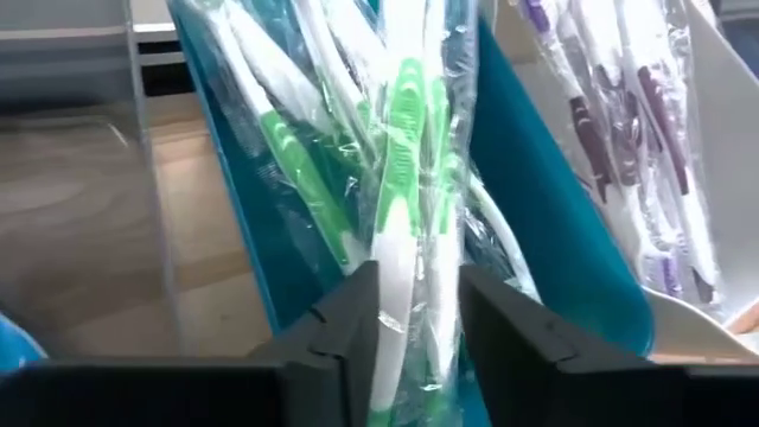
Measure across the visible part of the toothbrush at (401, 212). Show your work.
Actual span ≈ 1.4 cm
Endpoints: (377, 212), (420, 213)
Span in the image = √((420 - 377)² + (213 - 212)²) = 43 px
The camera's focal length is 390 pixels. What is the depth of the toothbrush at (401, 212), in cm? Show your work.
Depth = focal length × actual span / span in the image = 390 × 1.4 / 43 = 12.7 cm
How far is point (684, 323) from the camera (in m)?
0.13
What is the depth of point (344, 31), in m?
0.14
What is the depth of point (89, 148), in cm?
16.2
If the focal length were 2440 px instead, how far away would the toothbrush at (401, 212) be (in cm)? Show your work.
Depth = focal length × actual span / span in the image = 2440 × 1.4 / 43 = 79.4 cm
